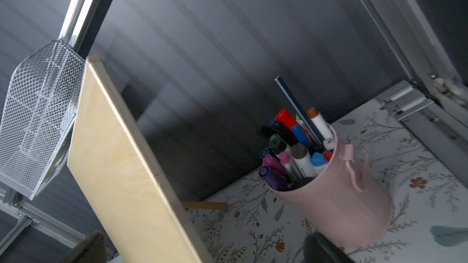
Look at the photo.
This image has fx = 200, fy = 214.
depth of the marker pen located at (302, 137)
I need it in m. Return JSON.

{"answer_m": 0.209}

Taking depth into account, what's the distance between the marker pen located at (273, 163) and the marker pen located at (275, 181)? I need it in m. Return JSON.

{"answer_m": 0.017}

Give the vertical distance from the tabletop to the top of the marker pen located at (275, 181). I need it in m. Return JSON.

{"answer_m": 0.136}

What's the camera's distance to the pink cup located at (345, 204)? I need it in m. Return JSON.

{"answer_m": 0.201}

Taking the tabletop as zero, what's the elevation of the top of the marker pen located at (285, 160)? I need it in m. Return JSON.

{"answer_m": 0.138}

